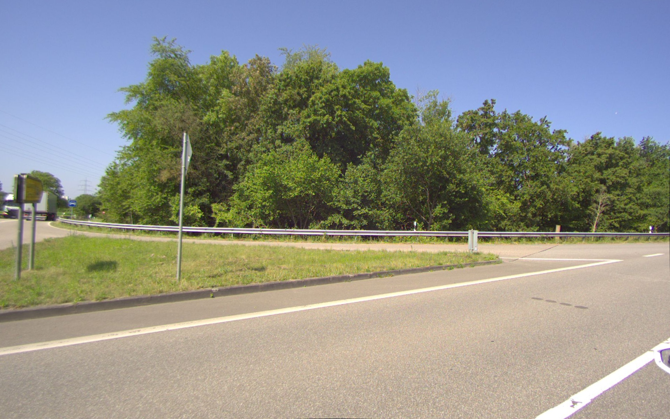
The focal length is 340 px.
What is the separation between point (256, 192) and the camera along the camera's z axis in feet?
94.5

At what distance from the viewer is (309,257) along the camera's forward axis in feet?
33.6

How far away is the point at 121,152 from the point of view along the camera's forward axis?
33.5m

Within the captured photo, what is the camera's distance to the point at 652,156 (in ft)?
176

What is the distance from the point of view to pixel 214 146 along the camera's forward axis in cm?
3653

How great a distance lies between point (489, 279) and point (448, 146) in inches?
799

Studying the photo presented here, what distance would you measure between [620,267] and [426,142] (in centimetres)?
1610

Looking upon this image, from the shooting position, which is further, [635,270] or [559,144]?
[559,144]

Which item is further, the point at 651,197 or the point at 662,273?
the point at 651,197

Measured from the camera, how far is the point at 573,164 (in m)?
42.2

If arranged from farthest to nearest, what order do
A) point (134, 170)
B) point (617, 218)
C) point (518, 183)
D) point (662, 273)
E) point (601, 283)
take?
point (617, 218)
point (518, 183)
point (134, 170)
point (662, 273)
point (601, 283)

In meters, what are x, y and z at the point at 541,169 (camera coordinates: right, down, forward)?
(23.37, -4.69, 39.36)

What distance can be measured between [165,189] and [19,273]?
1099 inches

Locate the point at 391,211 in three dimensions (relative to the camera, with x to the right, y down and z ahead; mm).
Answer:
(4681, -79, 29670)

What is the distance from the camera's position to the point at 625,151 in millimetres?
47231

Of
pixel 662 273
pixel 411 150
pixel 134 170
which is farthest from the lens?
pixel 134 170

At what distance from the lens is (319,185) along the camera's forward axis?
27.3 m

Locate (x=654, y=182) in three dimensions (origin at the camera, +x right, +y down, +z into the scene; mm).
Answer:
(46501, -4201, 50437)

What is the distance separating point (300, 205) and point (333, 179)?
3840 mm

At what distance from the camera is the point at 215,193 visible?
1401 inches

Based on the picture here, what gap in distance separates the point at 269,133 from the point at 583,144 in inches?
1683

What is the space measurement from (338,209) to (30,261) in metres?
24.5

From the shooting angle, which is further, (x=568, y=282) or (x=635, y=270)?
(x=635, y=270)
